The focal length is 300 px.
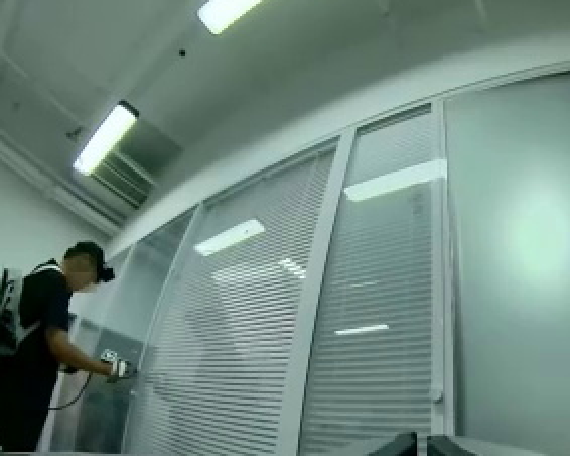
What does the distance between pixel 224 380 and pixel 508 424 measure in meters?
0.966

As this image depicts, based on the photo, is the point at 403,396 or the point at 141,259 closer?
the point at 403,396

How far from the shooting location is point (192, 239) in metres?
2.078

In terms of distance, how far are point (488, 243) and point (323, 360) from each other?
1.873 ft

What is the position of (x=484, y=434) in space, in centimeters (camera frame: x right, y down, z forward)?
(37.0, 42.1, 43.0)

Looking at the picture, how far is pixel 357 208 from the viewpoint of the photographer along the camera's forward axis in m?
1.102

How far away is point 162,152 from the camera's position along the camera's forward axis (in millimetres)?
4216

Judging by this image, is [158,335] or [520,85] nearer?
[520,85]

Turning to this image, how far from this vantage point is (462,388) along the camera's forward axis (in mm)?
520

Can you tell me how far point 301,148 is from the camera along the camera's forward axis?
1.705 m

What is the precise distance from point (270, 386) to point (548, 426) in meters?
0.790

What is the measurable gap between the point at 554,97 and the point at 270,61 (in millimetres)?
2574

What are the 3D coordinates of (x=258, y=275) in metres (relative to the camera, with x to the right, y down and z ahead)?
(-0.111, 0.191, 1.297)

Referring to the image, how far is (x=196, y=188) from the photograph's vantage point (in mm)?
2573

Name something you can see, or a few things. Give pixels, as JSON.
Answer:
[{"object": "person", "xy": [39, 339]}]

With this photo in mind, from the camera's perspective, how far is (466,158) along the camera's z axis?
35.48 inches

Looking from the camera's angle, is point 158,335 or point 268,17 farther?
point 268,17

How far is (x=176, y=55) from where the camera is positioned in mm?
3107
